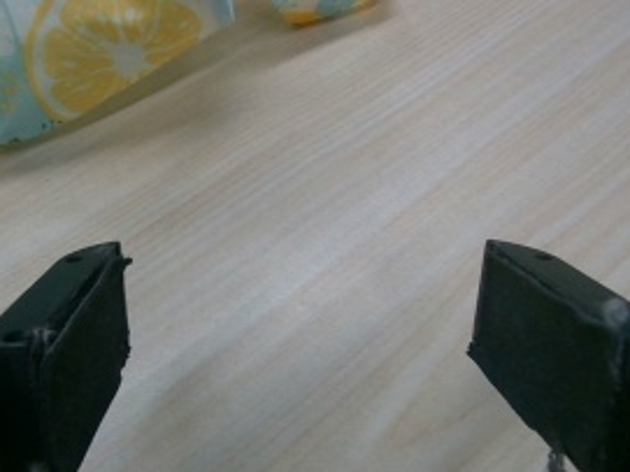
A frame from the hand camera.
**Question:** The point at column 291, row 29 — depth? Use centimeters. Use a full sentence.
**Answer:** By my estimate, the point at column 291, row 29 is 18.4 cm from the camera.

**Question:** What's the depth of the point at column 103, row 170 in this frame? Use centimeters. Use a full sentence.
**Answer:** The camera is separated from the point at column 103, row 170 by 14.5 cm.

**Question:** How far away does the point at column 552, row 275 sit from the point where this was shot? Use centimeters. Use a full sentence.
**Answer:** The camera sees the point at column 552, row 275 at a depth of 8.2 cm.

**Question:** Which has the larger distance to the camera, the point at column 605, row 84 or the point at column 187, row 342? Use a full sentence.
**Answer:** Of the pair the point at column 605, row 84 and the point at column 187, row 342, the one farther out is the point at column 605, row 84.

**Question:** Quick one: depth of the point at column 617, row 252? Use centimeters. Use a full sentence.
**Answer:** Along the camera's viewing axis, the point at column 617, row 252 is 15.0 cm out.

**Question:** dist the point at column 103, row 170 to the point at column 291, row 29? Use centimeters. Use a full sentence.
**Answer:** Taking depth into account, the point at column 103, row 170 and the point at column 291, row 29 are 8.8 cm apart.

